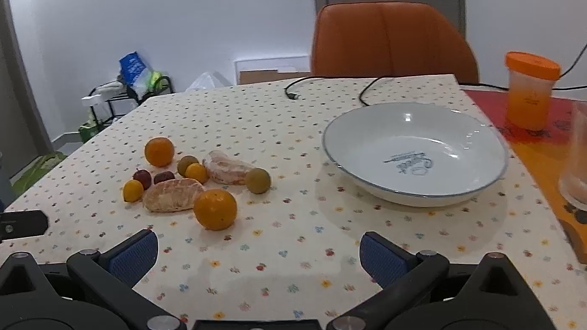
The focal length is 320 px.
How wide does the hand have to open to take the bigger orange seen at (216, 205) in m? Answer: Approximately 0.039 meters
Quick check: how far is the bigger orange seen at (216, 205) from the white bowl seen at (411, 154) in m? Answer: Approximately 0.231 meters
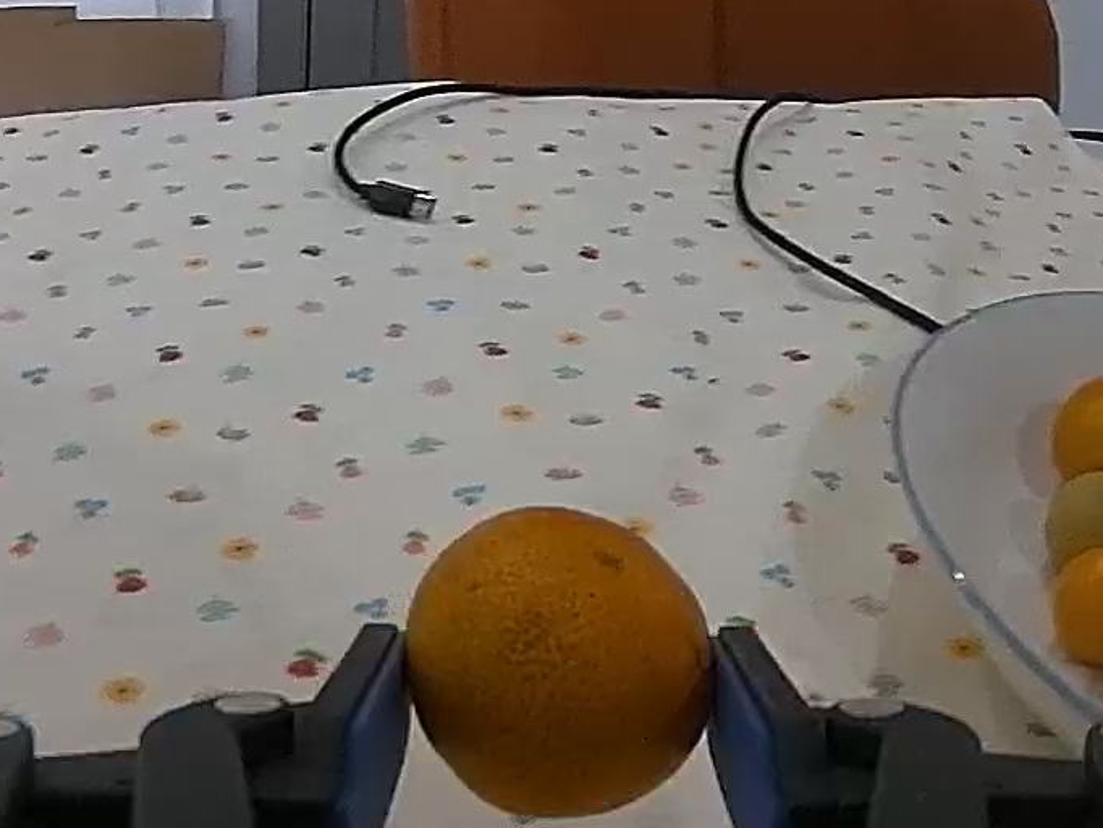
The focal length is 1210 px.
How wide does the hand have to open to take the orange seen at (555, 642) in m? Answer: Approximately 0.035 meters
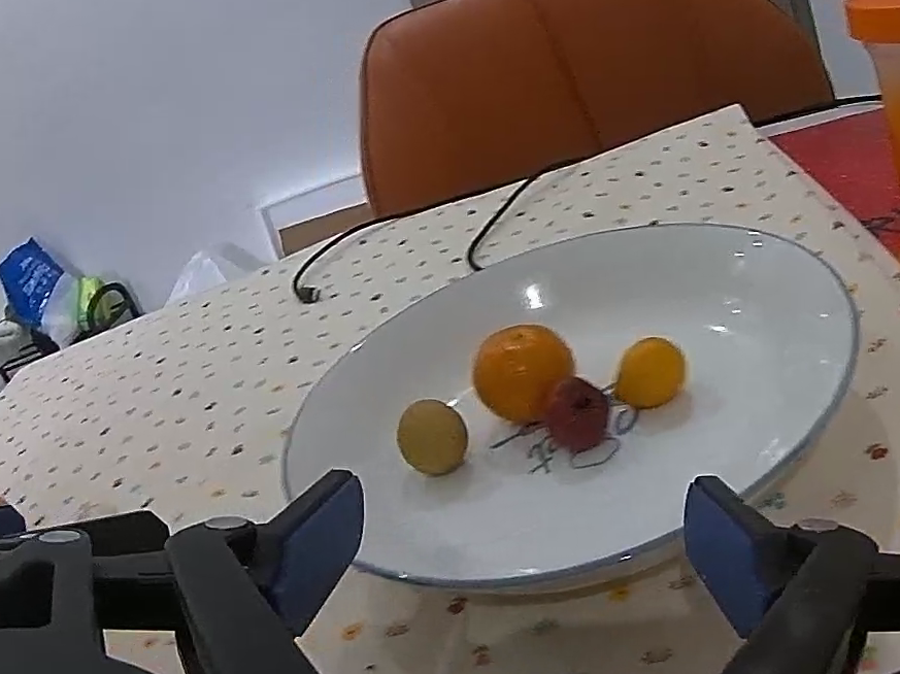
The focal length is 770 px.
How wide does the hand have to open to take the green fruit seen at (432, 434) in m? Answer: Approximately 0.026 meters
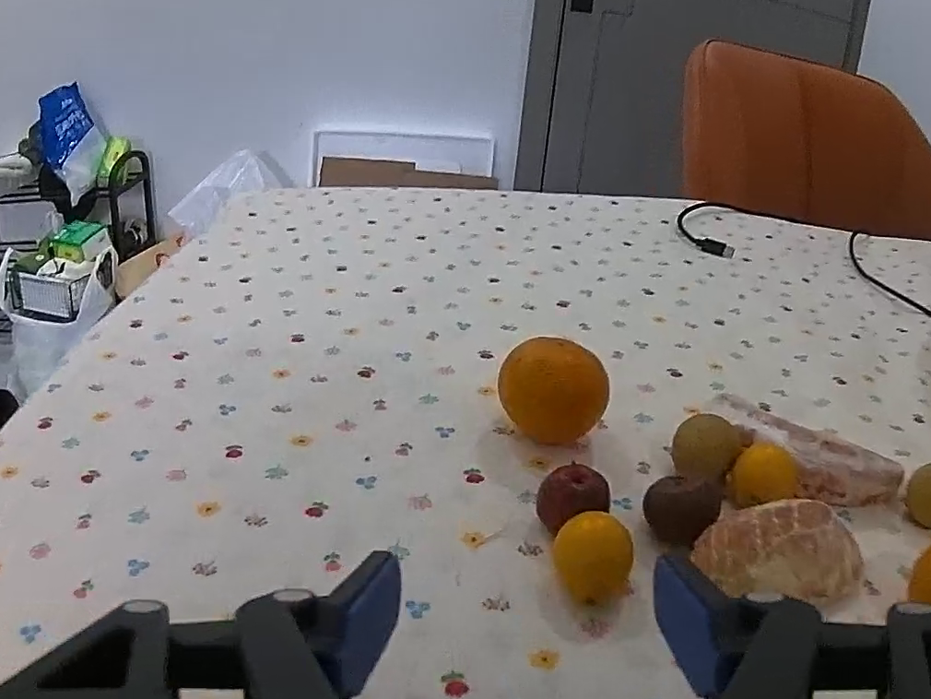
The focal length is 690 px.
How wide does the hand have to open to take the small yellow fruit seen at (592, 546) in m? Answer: Approximately 0.024 meters
